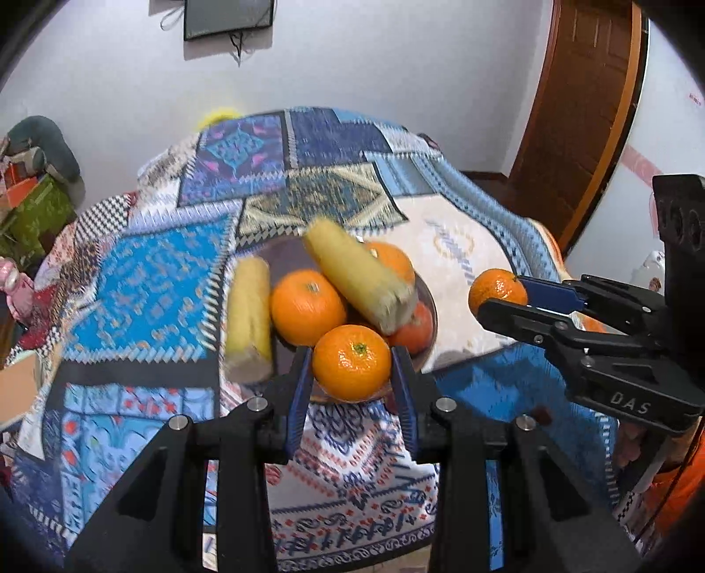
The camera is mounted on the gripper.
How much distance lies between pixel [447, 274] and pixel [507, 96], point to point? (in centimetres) 204
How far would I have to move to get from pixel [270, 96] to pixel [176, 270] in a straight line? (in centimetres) 121
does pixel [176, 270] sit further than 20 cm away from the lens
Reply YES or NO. YES
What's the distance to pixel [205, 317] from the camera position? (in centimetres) 23
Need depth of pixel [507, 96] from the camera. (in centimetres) 140
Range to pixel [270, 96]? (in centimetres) 105
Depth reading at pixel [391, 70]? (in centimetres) 112
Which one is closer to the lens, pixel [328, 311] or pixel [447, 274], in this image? pixel [328, 311]
